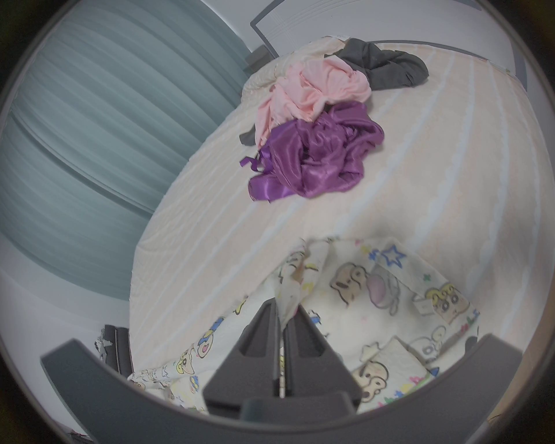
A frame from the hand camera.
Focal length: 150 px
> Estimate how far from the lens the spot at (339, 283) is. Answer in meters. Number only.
0.14
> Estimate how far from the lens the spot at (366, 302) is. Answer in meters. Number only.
0.12
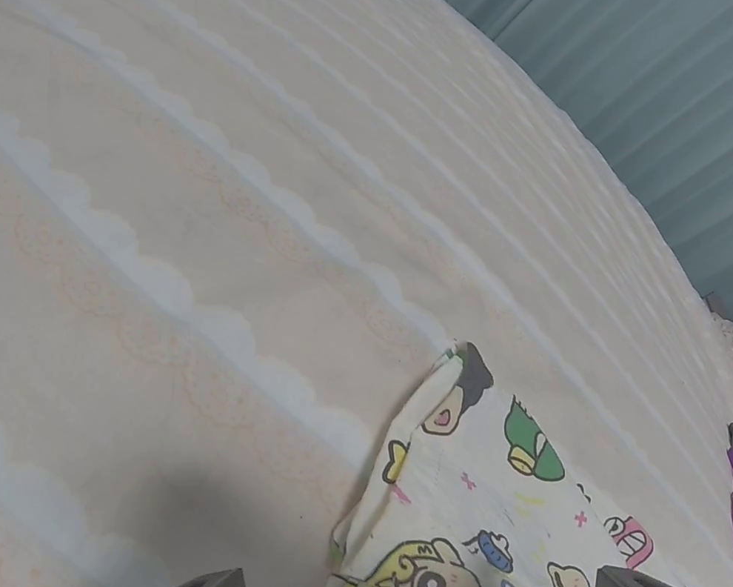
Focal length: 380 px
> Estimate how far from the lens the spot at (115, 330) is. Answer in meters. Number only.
0.11
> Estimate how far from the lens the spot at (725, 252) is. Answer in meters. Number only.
1.13
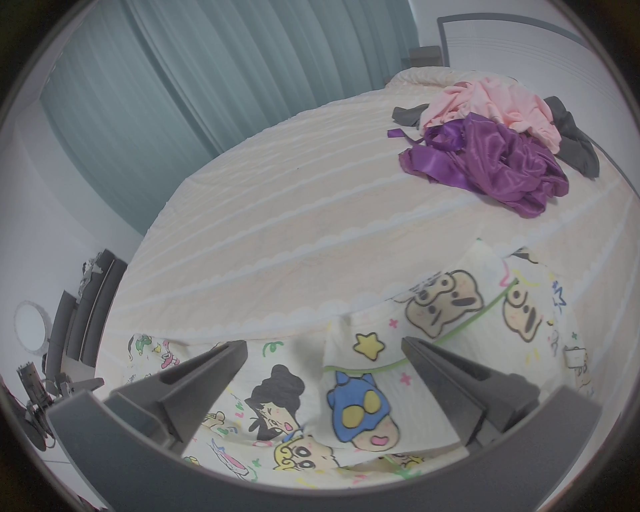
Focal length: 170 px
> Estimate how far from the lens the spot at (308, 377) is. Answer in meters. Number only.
0.12
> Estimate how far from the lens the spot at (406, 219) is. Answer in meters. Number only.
0.17
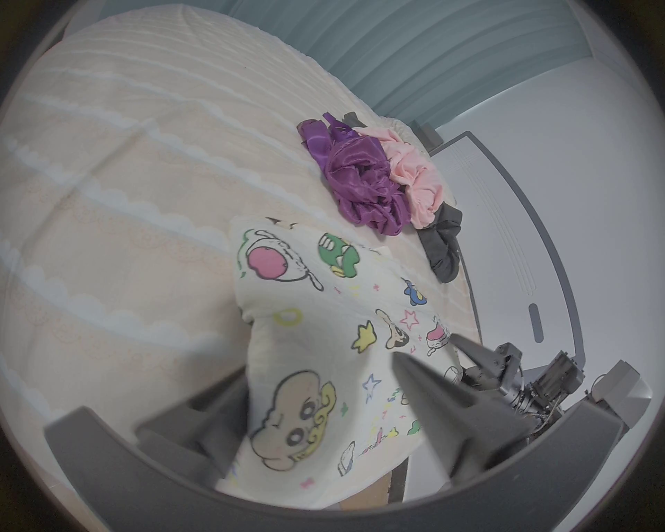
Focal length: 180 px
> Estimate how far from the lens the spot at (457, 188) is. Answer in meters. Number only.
0.88
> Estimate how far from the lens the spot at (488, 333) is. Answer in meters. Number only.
0.57
